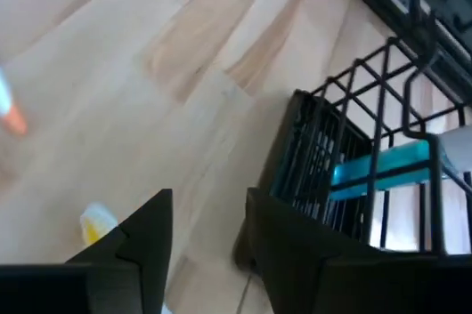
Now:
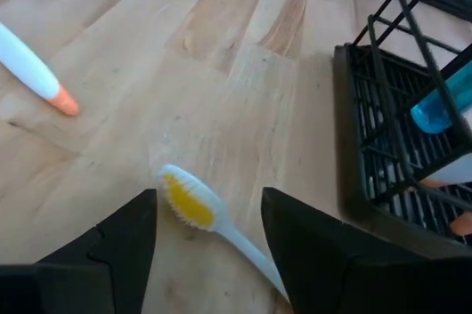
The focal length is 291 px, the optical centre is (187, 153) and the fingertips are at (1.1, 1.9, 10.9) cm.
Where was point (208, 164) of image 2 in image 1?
[134, 202]
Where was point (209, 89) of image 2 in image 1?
[160, 120]
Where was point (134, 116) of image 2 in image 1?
[80, 141]
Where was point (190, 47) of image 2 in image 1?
[156, 66]
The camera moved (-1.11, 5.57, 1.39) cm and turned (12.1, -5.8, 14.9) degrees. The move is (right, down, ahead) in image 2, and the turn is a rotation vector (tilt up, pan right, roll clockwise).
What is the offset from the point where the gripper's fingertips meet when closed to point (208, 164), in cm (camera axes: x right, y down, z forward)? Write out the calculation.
Match in image 1: (134, 202)
Lens distortion: small
Without the rotation = (134, 202) rotated by (-12.1, 5.8, -14.9) degrees = (185, 276)
Shift in y = 276 − 164 = 112 px
Pixels from centre = 276 − 153 = 123 px
Depth = (focal length × move down − pixels from centre × move ahead) / shift = (291 × 5.57 − 123 × 1.39) / 112 = (1620.87 − 170.97) / 112 = 1449.9 / 112 = 12.9 cm
Right of the camera = (x − centre x) × depth / focal length = (208 − 187) × 12.9 / 291 = 0.9 cm
Down from the camera = (y − centre y) × depth / focal length = (164 − 153) × 12.9 / 291 = 0.5 cm
From the fingertips = (right, down, depth) − fingertips = (0.9, 0.5, 12.9) − (1.1, 1.9, 10.9) = (-0.2, -1.4, 2.0) cm
Would the fingertips close on that exact spot? no
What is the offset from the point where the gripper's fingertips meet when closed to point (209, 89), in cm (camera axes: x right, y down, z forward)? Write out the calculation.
Match in image 1: (160, 120)
Lens distortion: small
Without the rotation = (160, 120) rotated by (-12.1, 5.8, -14.9) degrees = (190, 185)
Shift in y = 185 − 89 = 96 px
Pixels from centre = 185 − 153 = 32 px
Depth = (focal length × move down − pixels from centre × move ahead) / shift = (291 × 5.57 − 32 × 1.39) / 96 = (1620.87 − 44.48) / 96 = 1576.39 / 96 = 16.4 cm
Right of the camera = (x − centre x) × depth / focal length = (209 − 187) × 16.4 / 291 = 1.2 cm
Down from the camera = (y − centre y) × depth / focal length = (89 − 153) × 16.4 / 291 = -3.6 cm
From the fingertips = (right, down, depth) − fingertips = (1.2, -3.6, 16.4) − (1.1, 1.9, 10.9) = (0.1, -5.5, 5.5) cm
Would the fingertips close on that exact spot? no
